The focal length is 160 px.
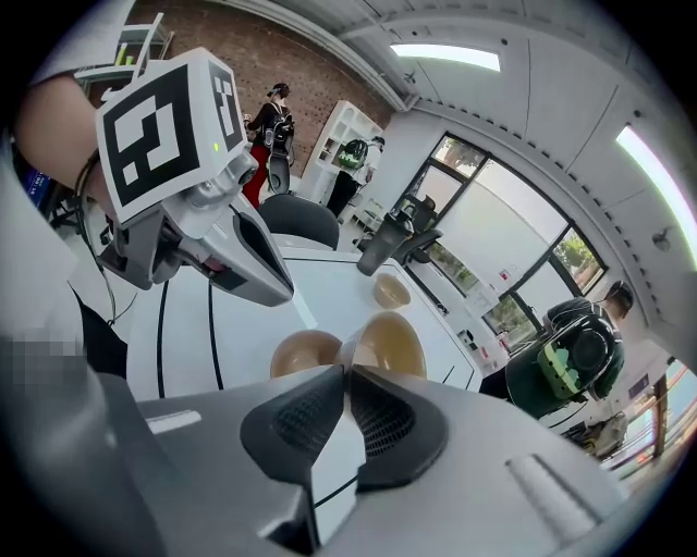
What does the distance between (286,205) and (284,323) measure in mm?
635

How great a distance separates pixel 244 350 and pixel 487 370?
310.9 centimetres

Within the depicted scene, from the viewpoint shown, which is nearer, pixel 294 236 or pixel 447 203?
pixel 294 236

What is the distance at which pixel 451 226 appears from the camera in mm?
2588

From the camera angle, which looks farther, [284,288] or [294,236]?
[294,236]

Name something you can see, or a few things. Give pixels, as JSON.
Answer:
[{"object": "lifted tan round wood-like bowl", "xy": [391, 341]}]

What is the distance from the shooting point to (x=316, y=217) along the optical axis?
80.8cm

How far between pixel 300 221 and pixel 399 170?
3.131 metres

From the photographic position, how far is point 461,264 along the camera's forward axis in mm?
2615

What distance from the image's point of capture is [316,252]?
0.474 m

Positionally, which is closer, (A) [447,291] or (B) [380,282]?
(B) [380,282]

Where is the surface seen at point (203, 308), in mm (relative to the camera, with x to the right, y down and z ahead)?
(-229, 42, 207)

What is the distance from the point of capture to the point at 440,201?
2.639 metres

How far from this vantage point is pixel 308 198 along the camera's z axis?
266.4 cm

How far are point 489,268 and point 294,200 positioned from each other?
9.953 ft

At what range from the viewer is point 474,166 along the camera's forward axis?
2.072 meters

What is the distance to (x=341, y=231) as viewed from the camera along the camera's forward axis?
9.509 feet

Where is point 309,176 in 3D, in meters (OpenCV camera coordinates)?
(-0.686, -1.860, 2.584)
